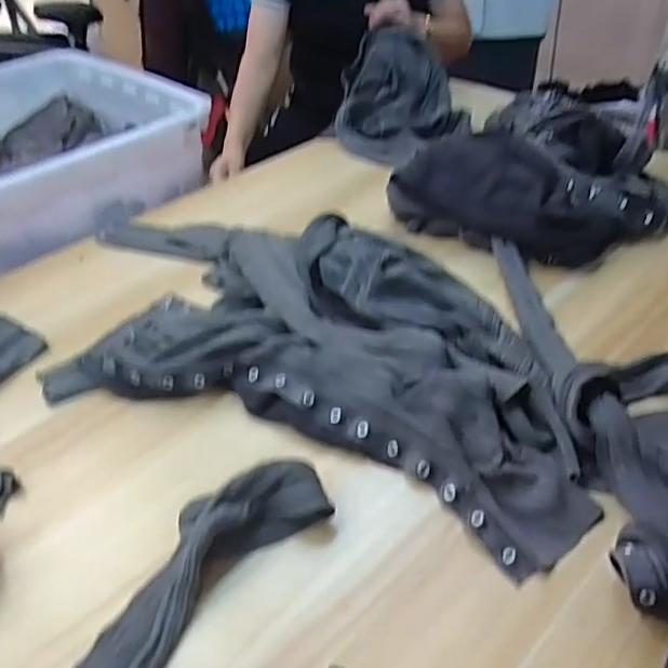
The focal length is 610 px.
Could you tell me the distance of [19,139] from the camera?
1984 mm

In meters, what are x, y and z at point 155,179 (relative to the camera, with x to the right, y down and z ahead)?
(-0.480, -0.413, 1.632)

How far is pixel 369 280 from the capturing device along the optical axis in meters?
0.711

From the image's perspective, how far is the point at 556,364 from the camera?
0.614 metres

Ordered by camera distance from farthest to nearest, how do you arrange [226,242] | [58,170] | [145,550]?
1. [58,170]
2. [226,242]
3. [145,550]

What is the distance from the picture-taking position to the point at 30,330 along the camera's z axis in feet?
2.469

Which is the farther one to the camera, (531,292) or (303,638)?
(531,292)

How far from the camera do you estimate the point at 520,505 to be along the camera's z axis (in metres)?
0.504

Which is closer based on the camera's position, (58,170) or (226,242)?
(226,242)

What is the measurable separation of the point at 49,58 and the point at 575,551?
2.216 m

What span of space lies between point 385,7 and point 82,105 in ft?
4.327

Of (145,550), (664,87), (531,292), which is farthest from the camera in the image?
(664,87)

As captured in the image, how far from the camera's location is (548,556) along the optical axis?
1.575 ft

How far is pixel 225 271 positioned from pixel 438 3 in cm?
90.6

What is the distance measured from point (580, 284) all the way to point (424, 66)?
60.5cm

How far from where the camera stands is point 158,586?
480 millimetres

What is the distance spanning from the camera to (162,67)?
2.240m

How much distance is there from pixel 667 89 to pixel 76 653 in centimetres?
107.0

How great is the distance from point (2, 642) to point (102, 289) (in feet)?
1.520

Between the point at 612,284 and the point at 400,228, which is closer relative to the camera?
the point at 612,284

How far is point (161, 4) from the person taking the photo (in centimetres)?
214.8

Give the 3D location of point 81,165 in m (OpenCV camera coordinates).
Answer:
(-0.609, -0.405, 1.468)

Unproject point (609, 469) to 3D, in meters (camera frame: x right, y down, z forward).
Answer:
(0.233, 0.115, 0.515)
